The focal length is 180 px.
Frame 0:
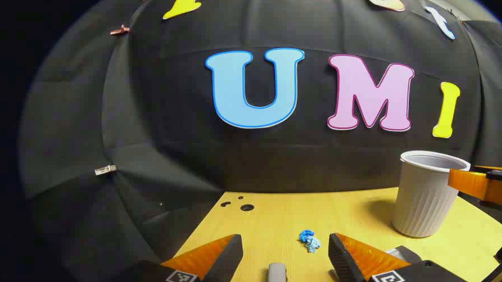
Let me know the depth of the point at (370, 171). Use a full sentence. In this image, the depth of the point at (370, 171) is roughly 57.9 cm.
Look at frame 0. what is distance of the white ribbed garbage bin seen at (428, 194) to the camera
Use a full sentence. From where the picture was taken, the white ribbed garbage bin seen at (428, 194) is about 25.0 cm away.
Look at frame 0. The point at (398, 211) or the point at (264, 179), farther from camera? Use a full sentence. Checking the point at (398, 211) against the point at (264, 179), the farther from the camera turns out to be the point at (264, 179).
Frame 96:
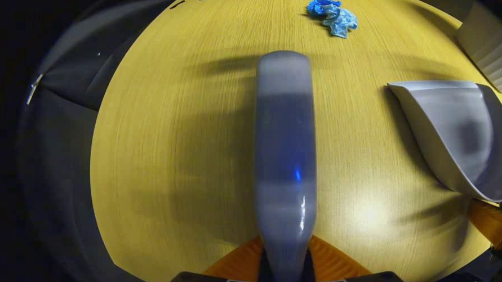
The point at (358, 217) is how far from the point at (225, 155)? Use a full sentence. The straight-line distance between the point at (225, 155) and the point at (358, 217) is 12.9 cm.
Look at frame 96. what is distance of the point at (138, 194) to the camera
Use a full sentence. The camera is separated from the point at (138, 194) by 17.0 cm.
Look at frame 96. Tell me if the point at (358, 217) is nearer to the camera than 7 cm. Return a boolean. False
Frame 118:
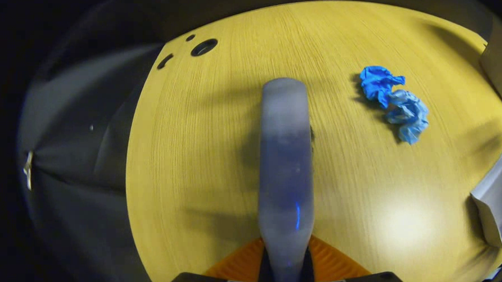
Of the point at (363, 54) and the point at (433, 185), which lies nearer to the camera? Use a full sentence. Depth-wise, of the point at (363, 54) and the point at (433, 185), the nearer is the point at (433, 185).
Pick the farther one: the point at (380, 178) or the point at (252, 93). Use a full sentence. Of the point at (380, 178) and the point at (252, 93), the more remote from the camera is the point at (252, 93).
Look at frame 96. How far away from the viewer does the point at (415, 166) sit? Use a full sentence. The distance between the camera and the point at (415, 166) comes out to 11.3 cm.
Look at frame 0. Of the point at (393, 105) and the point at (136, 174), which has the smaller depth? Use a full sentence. Of the point at (393, 105) and the point at (136, 174), the lower depth value goes to the point at (393, 105).
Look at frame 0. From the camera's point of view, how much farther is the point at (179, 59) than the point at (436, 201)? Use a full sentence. From the viewpoint, the point at (179, 59) is farther than the point at (436, 201) by approximately 35.6 cm.
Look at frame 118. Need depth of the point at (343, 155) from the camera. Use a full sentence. The distance from the camera to the point at (343, 155) is 14.6 cm.
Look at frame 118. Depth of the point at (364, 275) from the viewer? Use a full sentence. The distance from the camera to the point at (364, 275) is 5.3 cm.
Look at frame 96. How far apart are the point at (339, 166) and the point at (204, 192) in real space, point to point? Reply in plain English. Straight-line distance, the point at (339, 166) to the point at (204, 192): 11.9 cm.
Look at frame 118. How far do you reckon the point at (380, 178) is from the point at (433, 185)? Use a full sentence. The direct distance between the point at (380, 178) and the point at (433, 185) works out to 6.8 cm.
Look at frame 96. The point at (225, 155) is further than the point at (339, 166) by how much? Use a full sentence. Relative to the camera, the point at (225, 155) is deeper than the point at (339, 166) by 2.2 cm.
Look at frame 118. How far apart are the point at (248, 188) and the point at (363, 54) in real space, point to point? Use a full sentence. A straight line from the point at (248, 188) to the point at (363, 54) would be 22.9 cm long.
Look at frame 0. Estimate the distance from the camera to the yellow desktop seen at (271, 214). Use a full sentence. The yellow desktop seen at (271, 214) has a depth from the camera of 56.6 cm.
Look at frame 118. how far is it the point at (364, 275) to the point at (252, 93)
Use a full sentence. The straight-line distance between the point at (364, 275) and the point at (252, 93) is 21.0 cm.
